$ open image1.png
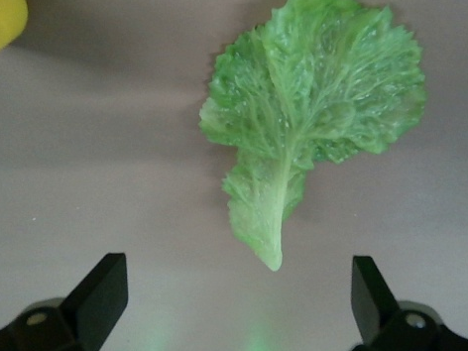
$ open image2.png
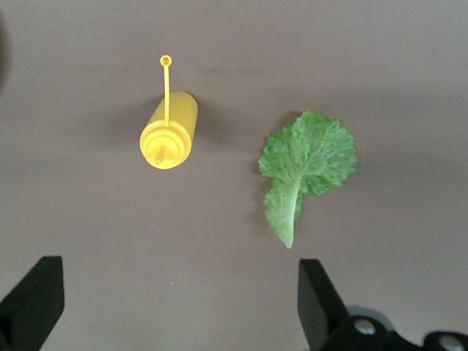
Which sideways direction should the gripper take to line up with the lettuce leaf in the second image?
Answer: right
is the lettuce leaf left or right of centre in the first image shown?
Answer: right
